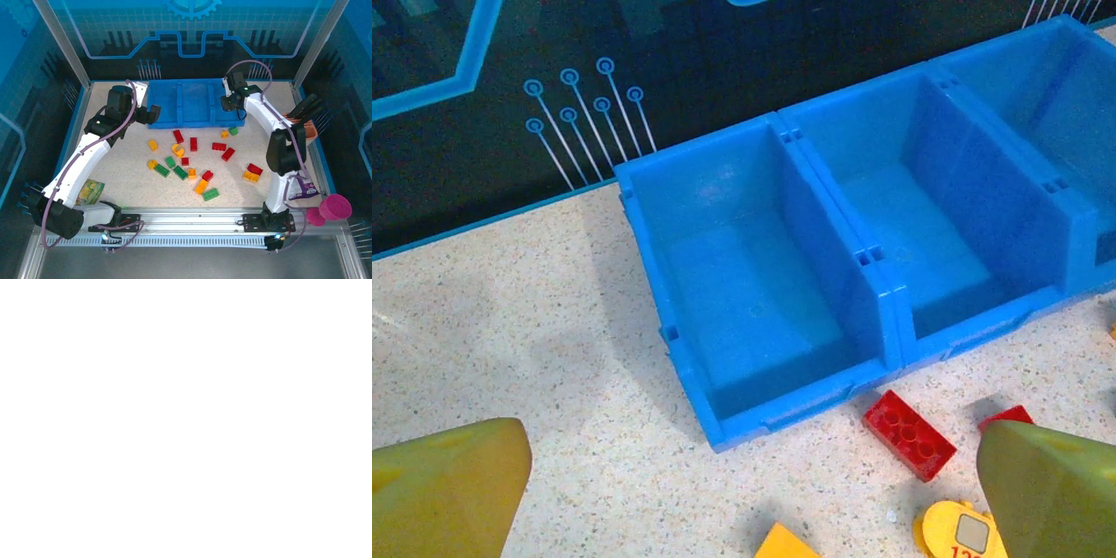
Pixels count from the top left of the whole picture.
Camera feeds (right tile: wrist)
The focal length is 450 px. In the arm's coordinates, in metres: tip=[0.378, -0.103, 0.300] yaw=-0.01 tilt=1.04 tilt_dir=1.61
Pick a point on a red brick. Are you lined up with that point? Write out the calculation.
Red brick: at (907, 434)
Going straight down, the gripper lands at: (780, 529)
Gap right in the image ≈ 0.097 m
Gap up in the image ≈ 0.066 m
Image right, in the arm's axes = (cos(yaw), sin(yaw)) = (cos(-0.01), sin(-0.01)) = (1.000, -0.010)
Image up, in the arm's axes = (-sin(yaw), cos(yaw)) = (0.010, 1.000)
Move = gap right × image right + gap up × image up = 0.097 × (1.000, -0.010) + 0.066 × (0.010, 1.000) = (0.098, 0.065) m
New position = tip + move = (0.378, -0.103) + (0.098, 0.065) = (0.476, -0.038) m
Length of the move = √(0.098² + 0.065²) = 0.118 m
Lined up (within 0.02 m)? 0.118 ≥ 0.02, so no
